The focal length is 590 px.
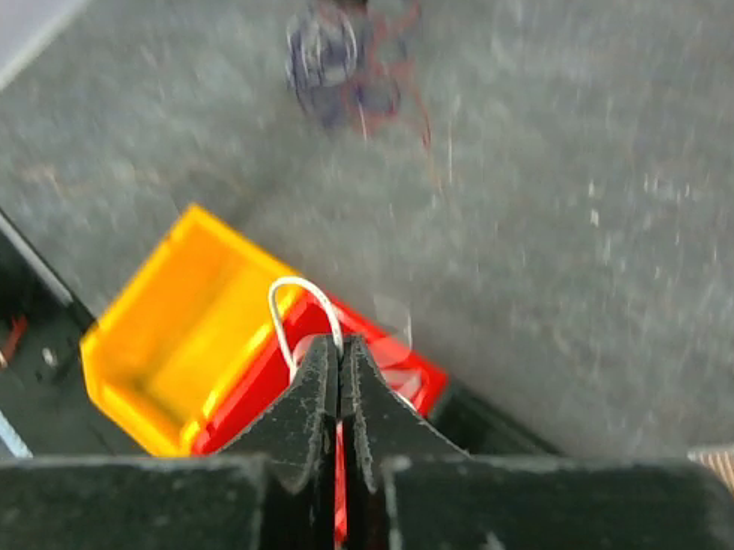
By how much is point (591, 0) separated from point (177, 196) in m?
0.430

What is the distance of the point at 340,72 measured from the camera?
0.571 meters

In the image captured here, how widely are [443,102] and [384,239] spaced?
14.3cm

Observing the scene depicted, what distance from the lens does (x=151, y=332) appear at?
0.486m

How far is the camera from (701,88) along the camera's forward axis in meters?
0.498

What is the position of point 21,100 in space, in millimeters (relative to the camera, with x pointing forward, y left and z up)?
(639, 388, 196)

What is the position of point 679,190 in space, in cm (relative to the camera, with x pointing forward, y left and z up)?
(47.4, -25.0, 6.8)

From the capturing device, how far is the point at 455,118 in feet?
1.744

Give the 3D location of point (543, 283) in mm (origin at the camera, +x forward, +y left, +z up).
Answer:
(470, -140, -7)

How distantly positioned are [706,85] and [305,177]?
0.352 metres

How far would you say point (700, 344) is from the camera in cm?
43.5

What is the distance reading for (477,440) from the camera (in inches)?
14.94

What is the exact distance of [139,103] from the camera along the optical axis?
606mm

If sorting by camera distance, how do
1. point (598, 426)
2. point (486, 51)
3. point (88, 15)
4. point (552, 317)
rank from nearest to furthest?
1. point (598, 426)
2. point (552, 317)
3. point (486, 51)
4. point (88, 15)

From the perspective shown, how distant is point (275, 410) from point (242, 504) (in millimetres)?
55

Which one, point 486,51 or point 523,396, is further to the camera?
point 486,51

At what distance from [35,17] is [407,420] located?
806mm

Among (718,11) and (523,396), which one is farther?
(718,11)

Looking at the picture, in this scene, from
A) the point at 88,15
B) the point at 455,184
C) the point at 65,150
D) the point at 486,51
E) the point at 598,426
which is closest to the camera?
the point at 598,426

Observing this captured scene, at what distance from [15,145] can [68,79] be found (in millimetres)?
93

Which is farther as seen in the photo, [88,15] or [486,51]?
[88,15]

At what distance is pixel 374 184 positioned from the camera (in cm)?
52.5

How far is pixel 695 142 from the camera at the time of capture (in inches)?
19.07
